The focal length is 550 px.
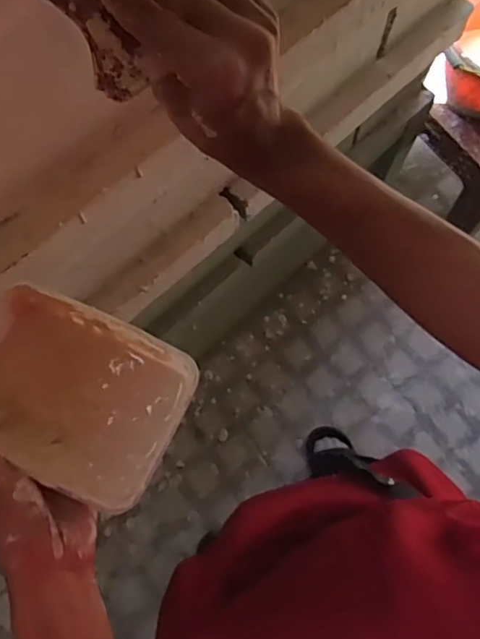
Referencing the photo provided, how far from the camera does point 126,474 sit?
40.4 cm

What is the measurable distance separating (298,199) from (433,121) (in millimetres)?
1007

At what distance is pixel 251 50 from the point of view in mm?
254

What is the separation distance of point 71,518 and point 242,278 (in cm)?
118.6

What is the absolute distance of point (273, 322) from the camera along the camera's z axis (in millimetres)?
1579

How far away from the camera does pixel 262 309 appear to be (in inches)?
62.07

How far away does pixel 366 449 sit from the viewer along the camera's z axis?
58.90 inches

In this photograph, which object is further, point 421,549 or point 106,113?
point 106,113

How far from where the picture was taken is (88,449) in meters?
0.417

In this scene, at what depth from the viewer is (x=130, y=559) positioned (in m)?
1.452

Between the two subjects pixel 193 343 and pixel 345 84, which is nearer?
pixel 345 84

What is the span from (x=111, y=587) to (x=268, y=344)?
711 mm

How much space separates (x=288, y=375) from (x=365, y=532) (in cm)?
113.6

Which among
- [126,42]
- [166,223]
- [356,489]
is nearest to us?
[126,42]

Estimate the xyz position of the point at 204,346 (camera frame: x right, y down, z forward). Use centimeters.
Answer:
(-9.9, 6.8, 154.2)

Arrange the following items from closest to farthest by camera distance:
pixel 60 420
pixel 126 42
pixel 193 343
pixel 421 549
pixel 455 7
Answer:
pixel 126 42
pixel 421 549
pixel 60 420
pixel 455 7
pixel 193 343

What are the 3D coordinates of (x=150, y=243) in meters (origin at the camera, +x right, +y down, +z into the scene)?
(-0.124, -0.106, 0.748)

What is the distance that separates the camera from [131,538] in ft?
4.786

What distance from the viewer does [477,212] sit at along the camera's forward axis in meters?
1.286

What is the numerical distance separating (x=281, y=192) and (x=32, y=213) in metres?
0.246

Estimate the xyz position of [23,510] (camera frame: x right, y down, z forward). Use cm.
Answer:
(-13.7, 11.8, 36.8)

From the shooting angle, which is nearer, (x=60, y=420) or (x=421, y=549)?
(x=421, y=549)

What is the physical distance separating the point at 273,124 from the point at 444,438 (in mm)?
1373
